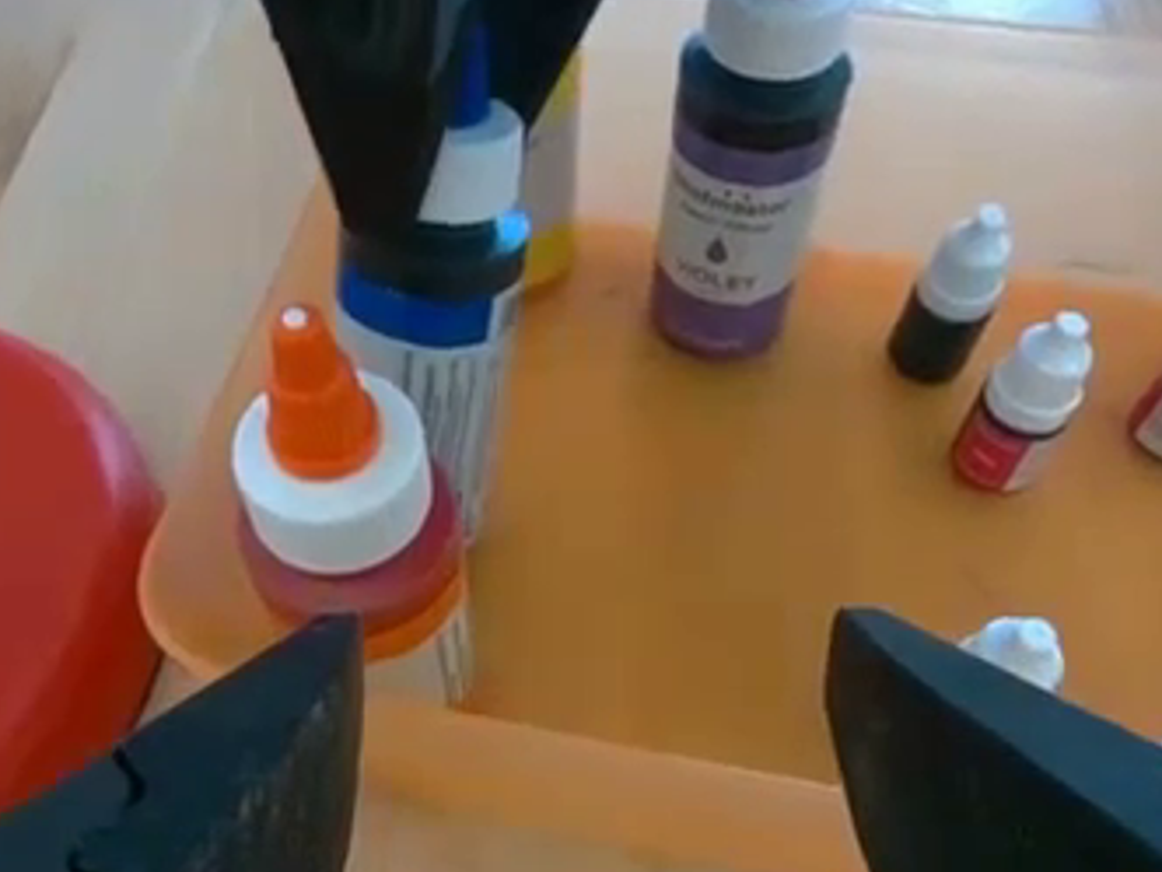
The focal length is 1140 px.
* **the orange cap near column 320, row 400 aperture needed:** 13 millimetres
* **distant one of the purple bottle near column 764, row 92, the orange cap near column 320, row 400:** the purple bottle
